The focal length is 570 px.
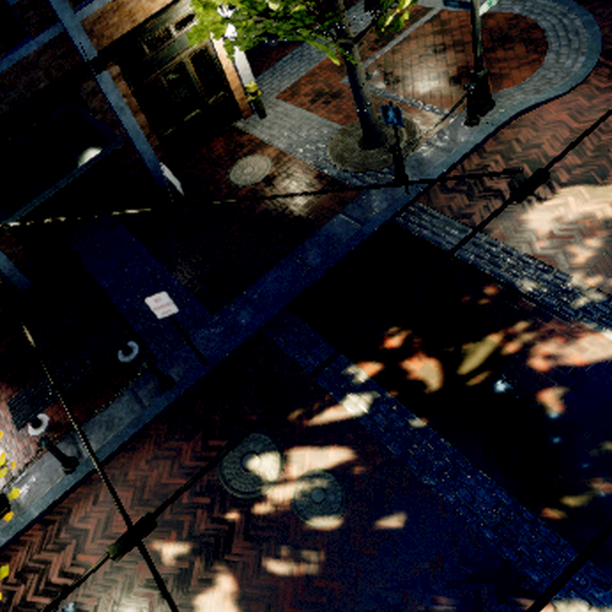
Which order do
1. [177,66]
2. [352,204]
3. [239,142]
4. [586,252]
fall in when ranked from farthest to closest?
[239,142] > [177,66] > [352,204] > [586,252]

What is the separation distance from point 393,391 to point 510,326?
193 centimetres

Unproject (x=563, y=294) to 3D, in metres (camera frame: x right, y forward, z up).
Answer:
(3.62, 8.85, 0.22)

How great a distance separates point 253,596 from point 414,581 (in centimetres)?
197

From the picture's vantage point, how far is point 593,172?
1006 centimetres

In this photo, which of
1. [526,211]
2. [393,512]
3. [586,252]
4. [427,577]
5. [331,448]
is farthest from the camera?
[526,211]

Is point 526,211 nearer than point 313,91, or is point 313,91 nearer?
point 526,211

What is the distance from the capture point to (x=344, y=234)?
10485mm

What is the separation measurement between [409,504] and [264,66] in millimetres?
11986

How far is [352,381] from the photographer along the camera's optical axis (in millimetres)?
8828

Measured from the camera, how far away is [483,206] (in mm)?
10215

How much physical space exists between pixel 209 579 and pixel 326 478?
2014 millimetres

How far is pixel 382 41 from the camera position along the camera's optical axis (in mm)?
14124

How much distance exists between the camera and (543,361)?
8.32 meters

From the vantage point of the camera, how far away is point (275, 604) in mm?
7278

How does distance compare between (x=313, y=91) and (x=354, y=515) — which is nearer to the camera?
(x=354, y=515)

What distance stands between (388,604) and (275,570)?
1.41 meters

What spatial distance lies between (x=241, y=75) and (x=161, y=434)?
8.38 meters

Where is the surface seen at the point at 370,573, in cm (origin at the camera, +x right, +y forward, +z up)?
(70, 725, -317)

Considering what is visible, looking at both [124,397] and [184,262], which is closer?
[124,397]

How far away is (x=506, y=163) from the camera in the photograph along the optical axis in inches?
420

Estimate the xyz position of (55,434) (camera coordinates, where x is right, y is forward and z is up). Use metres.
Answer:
(-4.36, 9.45, -2.21)

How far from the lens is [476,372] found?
8.45m
